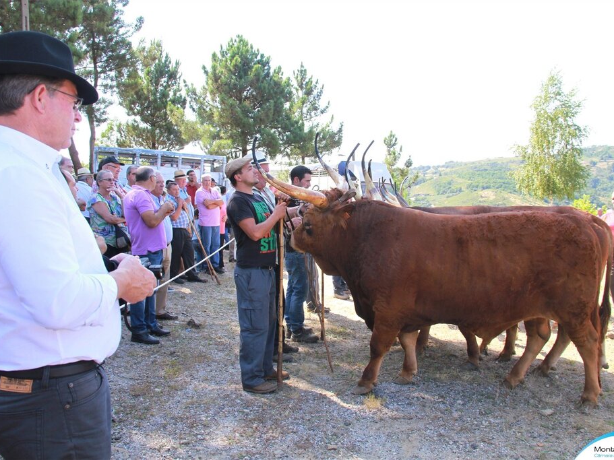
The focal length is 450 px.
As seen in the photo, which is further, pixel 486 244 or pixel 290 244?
pixel 290 244

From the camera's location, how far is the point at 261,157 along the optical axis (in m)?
5.07

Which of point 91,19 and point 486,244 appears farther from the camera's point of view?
point 91,19

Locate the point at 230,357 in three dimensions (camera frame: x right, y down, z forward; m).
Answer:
(-0.94, 1.57, 5.49)

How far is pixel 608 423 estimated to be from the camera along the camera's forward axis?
4014 millimetres

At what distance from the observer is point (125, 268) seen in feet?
5.54

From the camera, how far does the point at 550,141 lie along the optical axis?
32.5 metres

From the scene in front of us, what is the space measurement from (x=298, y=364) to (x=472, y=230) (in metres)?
2.57

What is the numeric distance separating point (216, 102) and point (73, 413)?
2546 cm

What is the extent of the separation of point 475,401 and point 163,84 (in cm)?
2732

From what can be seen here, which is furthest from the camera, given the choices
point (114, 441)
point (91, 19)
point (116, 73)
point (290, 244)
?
point (116, 73)

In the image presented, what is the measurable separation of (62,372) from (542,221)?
413cm

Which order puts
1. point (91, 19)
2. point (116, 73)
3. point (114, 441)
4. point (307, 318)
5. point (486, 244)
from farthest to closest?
point (116, 73) → point (91, 19) → point (307, 318) → point (486, 244) → point (114, 441)

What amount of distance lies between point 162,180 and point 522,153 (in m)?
32.6

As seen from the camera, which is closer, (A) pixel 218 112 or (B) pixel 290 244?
(B) pixel 290 244

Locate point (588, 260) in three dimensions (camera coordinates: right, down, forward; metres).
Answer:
(2.64, 0.28, 4.11)

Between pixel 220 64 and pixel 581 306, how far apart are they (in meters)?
24.7

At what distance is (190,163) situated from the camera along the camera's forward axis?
2062cm

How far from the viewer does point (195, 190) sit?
11.7 metres

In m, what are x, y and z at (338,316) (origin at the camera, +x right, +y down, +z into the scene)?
(0.54, 1.47, 7.55)

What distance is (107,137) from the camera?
28.8m

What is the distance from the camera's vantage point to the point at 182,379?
4.82 meters

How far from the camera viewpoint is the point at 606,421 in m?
4.05
